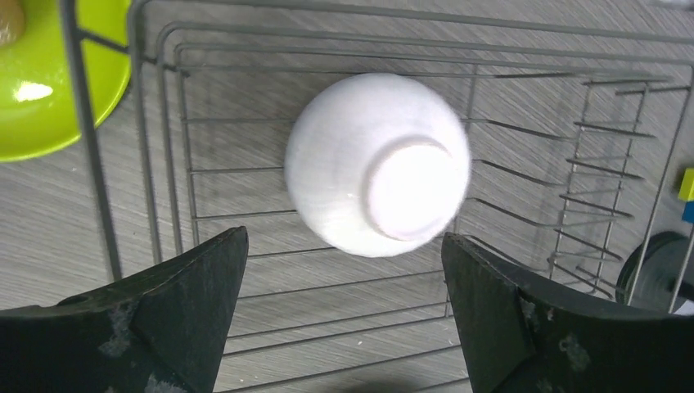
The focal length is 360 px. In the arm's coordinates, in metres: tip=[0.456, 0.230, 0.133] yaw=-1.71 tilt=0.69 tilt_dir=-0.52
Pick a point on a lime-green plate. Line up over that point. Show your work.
Lime-green plate: pixel (39, 128)
Spot straight below the gripper: (322, 214)
Error right in the picture ≈ -0.144 m
Error up in the picture ≈ 0.042 m
Picture right, in the arm's axes = (cos(yaw), sin(yaw)) = (cos(-1.71), sin(-1.71)) = (-0.139, -0.990)
Picture up, in the arm's axes = (-sin(yaw), cos(yaw)) = (0.990, -0.139)
Move = error right × picture right + error up × picture up = -0.144 × (-0.139, -0.990) + 0.042 × (0.990, -0.139) = (0.062, 0.137) m
Goal = tip + move = (0.456, 0.230) + (0.062, 0.137) = (0.518, 0.367) m
Length of the move = √(0.062² + 0.137²) = 0.150 m
Lined up before the move (within 0.02 m)? 0.150 ≥ 0.02, so no
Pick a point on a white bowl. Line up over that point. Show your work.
White bowl: pixel (376, 159)
Spot straight below the gripper: (322, 214)
Error right in the picture ≈ 0.023 m
Error up in the picture ≈ 0.029 m
Picture right, in the arm's axes = (cos(yaw), sin(yaw)) = (cos(-1.71), sin(-1.71)) = (-0.139, -0.990)
Picture up, in the arm's axes = (-sin(yaw), cos(yaw)) = (0.990, -0.139)
Move = error right × picture right + error up × picture up = 0.023 × (-0.139, -0.990) + 0.029 × (0.990, -0.139) = (0.026, -0.027) m
Goal = tip + move = (0.456, 0.230) + (0.026, -0.027) = (0.482, 0.203) m
Length of the move = √(0.026² + (-0.027)²) = 0.037 m
Lined up before the move (within 0.02 m)? 0.037 ≥ 0.02, so no
